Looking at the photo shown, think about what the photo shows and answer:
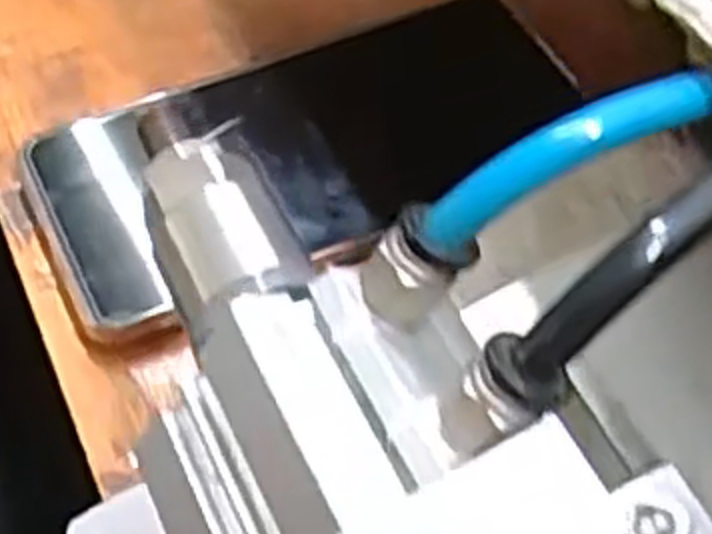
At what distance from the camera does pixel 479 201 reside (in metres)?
0.199

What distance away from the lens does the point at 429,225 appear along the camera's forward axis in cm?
20.0

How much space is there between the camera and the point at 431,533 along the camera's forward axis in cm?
17.8

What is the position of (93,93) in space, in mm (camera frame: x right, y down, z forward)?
(-85, -56, 371)

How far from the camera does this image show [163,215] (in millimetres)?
243

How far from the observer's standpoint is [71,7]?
0.387 metres

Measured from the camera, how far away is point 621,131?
7.77 inches

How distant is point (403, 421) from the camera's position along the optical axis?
0.641 feet

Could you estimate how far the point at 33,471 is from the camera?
423mm

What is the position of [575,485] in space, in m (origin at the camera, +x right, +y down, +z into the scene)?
(0.031, 0.031, 0.176)

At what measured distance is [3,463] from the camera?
422 mm

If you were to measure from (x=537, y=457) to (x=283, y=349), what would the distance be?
4.7 cm

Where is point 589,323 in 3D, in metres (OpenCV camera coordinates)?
(0.034, 0.008, 0.184)
